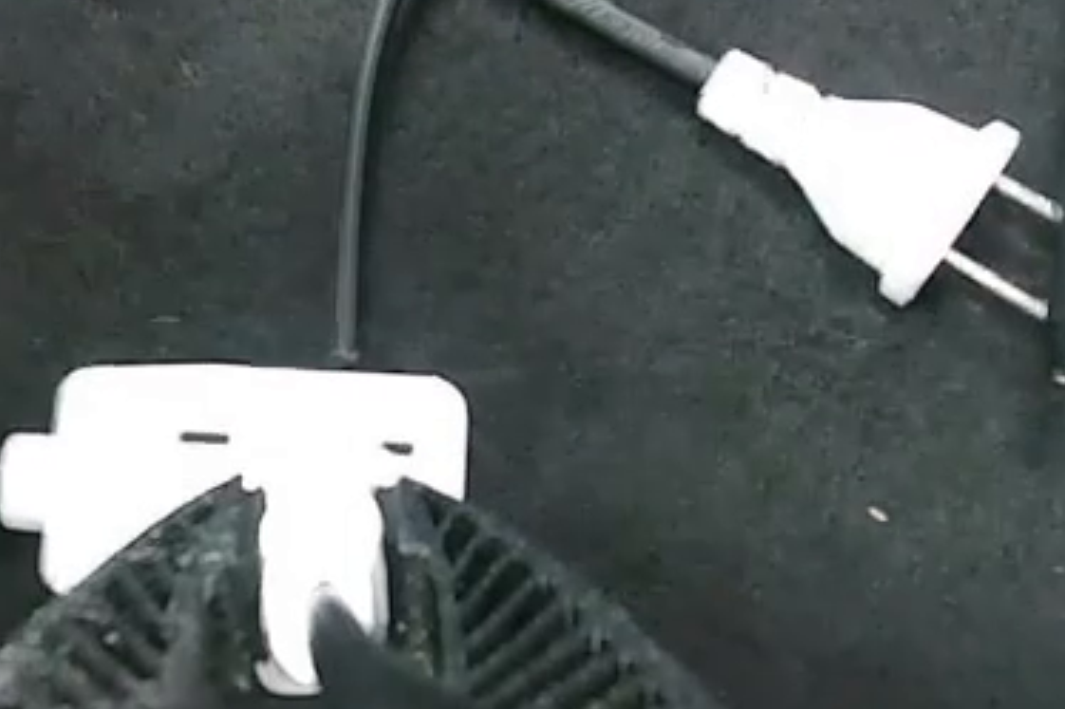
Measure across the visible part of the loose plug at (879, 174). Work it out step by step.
Actual size ~ 2.1 cm
Opposite edges: (857, 257), (900, 100)
Apparent size = sqrt((900 - 857)**2 + (257 - 100)**2) = 163 px
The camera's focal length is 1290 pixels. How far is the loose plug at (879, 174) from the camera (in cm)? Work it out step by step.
Depth = focal length * actual size / apparent size = 1290 * 2.1 / 163 = 16.6 cm
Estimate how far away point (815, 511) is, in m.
0.171
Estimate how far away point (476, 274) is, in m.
0.178
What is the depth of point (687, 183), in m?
0.180
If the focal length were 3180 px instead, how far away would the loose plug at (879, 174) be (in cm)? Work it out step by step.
Depth = focal length * actual size / apparent size = 3180 * 2.1 / 163 = 41.0 cm
